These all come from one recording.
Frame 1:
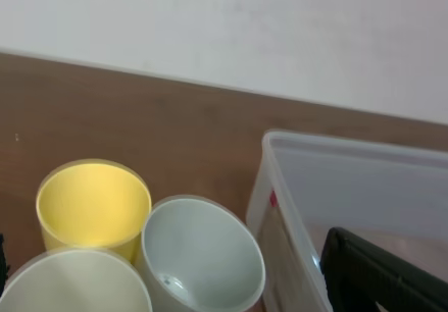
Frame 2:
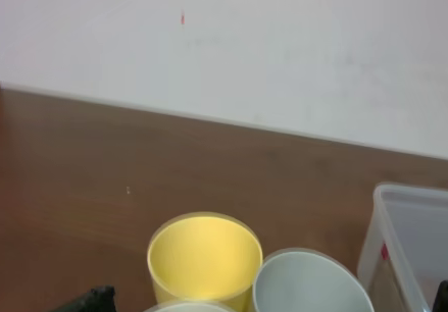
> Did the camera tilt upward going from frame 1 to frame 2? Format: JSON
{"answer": "yes"}
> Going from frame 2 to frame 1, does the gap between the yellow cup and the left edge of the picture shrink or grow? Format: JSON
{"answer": "shrink"}
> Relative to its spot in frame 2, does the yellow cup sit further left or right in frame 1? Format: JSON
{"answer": "left"}
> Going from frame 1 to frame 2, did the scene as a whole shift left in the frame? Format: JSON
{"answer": "no"}
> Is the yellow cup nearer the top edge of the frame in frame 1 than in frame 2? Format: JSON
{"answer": "yes"}
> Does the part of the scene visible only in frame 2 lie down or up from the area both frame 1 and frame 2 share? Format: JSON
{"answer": "up"}
